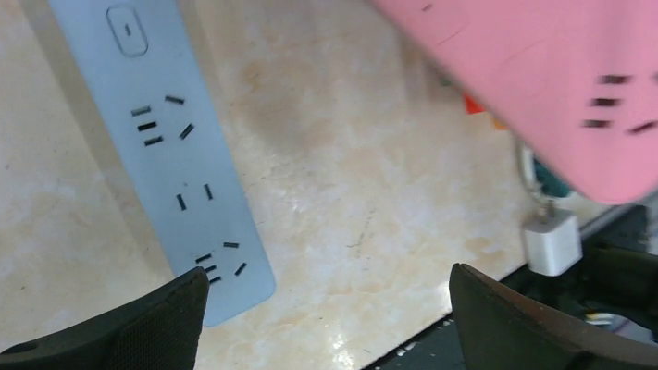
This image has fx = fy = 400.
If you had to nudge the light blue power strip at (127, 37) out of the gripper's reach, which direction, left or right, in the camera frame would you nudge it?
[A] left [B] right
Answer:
A
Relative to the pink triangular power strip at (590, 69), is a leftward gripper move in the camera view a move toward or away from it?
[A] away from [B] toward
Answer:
A
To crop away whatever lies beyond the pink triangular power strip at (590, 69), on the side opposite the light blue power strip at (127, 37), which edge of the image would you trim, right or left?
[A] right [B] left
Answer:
A
